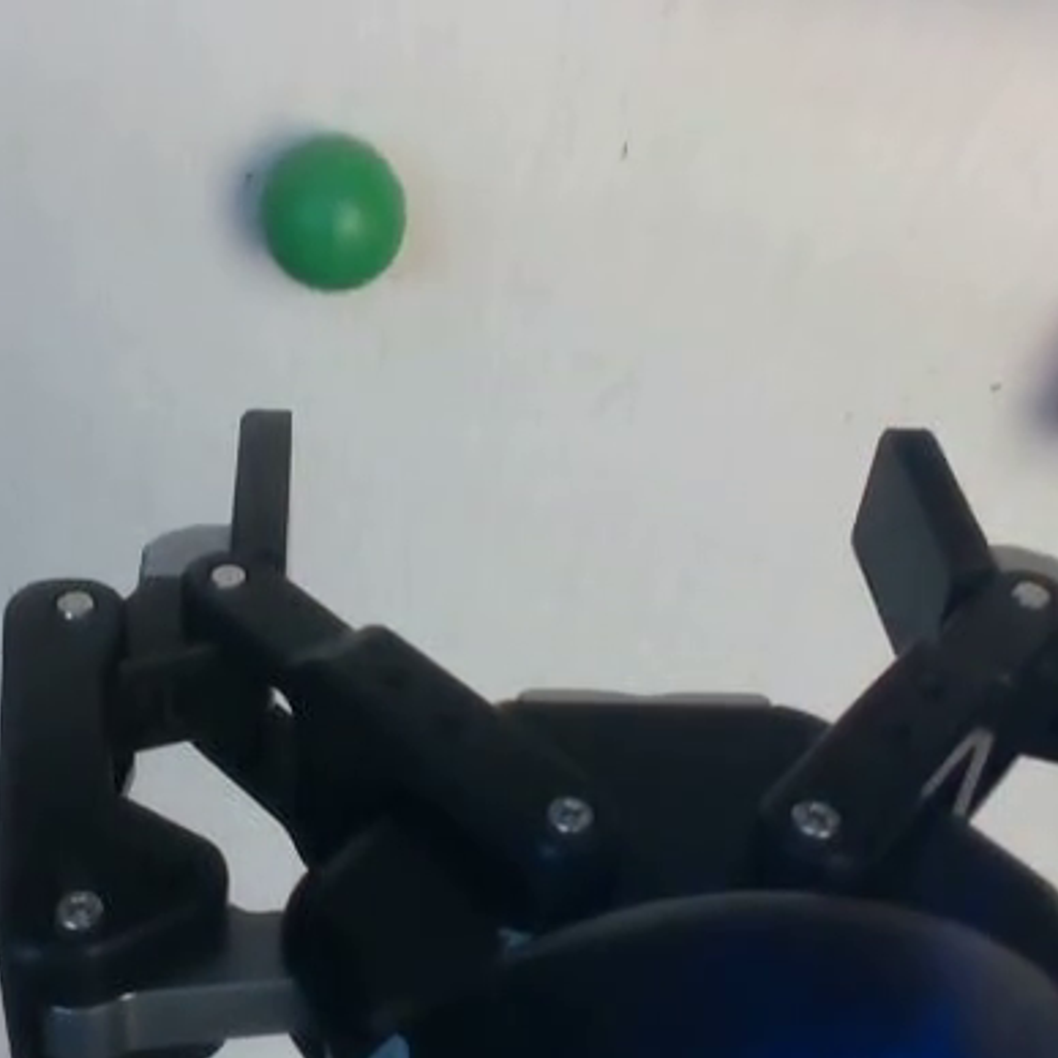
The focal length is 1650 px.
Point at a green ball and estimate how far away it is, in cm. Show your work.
Location: (331, 197)
Edges: (298, 145), (366, 282)
Size in the image = √((366 - 298)² + (282 - 145)²) = 153 px
Actual size ≈ 4.2 cm
Depth = focal length × actual size / size in the image = 1650 × 4.2 / 153 = 45.3 cm
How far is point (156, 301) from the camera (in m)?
0.53
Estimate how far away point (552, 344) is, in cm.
54.1
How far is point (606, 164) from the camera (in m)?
0.50
